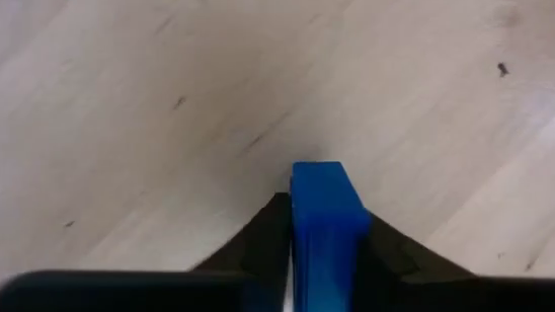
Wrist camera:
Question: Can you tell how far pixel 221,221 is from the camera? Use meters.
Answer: It's about 0.101m away.

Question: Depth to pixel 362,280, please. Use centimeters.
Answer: 7.5cm from the camera.

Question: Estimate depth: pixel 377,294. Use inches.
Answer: The depth is 2.6in.

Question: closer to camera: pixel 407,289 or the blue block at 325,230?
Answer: Pixel 407,289.

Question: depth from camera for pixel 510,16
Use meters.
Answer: It's about 0.108m away.

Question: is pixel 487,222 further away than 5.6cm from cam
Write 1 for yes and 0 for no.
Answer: 1

